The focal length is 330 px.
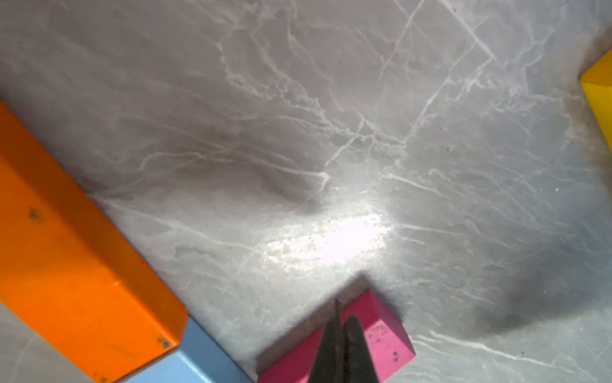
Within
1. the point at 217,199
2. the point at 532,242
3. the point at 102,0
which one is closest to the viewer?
the point at 102,0

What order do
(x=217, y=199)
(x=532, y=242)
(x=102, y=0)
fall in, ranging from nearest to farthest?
(x=102, y=0) → (x=217, y=199) → (x=532, y=242)

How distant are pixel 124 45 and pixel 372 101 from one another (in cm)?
7.4

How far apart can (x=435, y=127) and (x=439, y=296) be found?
0.074 metres

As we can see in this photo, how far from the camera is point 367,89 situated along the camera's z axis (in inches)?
4.07

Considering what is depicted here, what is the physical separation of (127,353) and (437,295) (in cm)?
11.7

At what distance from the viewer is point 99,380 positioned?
123mm

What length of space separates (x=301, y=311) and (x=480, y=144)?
0.094 metres

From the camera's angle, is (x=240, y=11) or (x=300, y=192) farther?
(x=300, y=192)

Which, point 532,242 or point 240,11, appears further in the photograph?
point 532,242

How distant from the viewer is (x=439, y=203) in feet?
0.408

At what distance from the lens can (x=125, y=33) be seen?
0.303 ft

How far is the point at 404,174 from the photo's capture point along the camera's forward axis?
4.64 inches

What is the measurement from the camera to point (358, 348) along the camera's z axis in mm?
84

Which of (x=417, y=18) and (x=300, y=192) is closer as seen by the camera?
(x=417, y=18)

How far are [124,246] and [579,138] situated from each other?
0.172 m

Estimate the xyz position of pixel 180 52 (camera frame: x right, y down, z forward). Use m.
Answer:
(-0.035, -0.038, 0.095)

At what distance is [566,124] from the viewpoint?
4.55 inches

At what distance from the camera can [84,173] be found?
0.355ft

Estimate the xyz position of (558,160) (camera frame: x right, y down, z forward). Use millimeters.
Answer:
(104, -12, 122)

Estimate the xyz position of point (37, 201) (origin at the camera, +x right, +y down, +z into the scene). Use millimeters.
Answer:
(-70, 1, 96)

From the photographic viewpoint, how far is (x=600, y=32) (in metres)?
0.101

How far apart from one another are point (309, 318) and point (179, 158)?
7.9cm
